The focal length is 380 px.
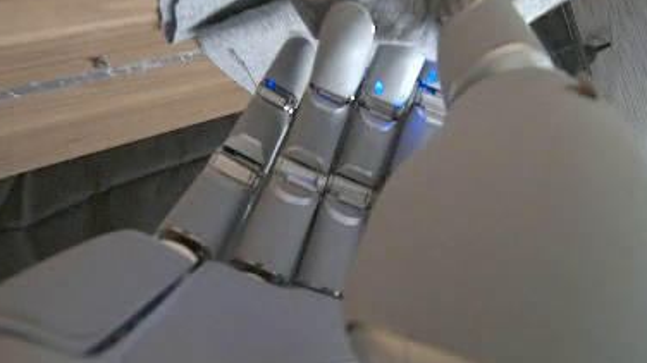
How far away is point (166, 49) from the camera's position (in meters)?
0.33

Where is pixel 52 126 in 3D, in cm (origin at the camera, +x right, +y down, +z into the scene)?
(-27.0, -5.0, 40.8)

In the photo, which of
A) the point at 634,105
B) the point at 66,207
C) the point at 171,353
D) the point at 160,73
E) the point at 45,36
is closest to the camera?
the point at 171,353

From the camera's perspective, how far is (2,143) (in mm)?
405

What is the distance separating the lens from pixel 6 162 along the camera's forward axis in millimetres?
467

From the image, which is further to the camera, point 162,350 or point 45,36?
point 45,36

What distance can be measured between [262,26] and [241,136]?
0.20 meters

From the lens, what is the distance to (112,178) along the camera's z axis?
56.0cm

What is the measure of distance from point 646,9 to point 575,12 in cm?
28.6

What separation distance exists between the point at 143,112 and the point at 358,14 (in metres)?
0.42

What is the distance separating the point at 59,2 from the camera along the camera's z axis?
0.23 metres

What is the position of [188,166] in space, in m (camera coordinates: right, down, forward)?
(-0.202, -0.021, 0.598)

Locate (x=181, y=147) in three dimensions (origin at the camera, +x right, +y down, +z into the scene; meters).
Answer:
(-0.212, -0.047, 0.598)

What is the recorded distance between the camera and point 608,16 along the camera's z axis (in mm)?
1704

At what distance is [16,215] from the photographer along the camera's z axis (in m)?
0.52

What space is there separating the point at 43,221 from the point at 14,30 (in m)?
0.37

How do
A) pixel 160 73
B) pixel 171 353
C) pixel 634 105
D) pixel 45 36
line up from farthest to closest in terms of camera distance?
1. pixel 634 105
2. pixel 160 73
3. pixel 45 36
4. pixel 171 353

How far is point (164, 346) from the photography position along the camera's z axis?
0.06 metres

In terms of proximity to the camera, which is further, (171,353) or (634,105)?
(634,105)

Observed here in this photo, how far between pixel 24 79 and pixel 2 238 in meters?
0.31

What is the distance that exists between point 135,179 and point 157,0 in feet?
1.21

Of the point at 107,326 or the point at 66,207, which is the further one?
the point at 66,207

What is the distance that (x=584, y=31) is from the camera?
5.874 ft
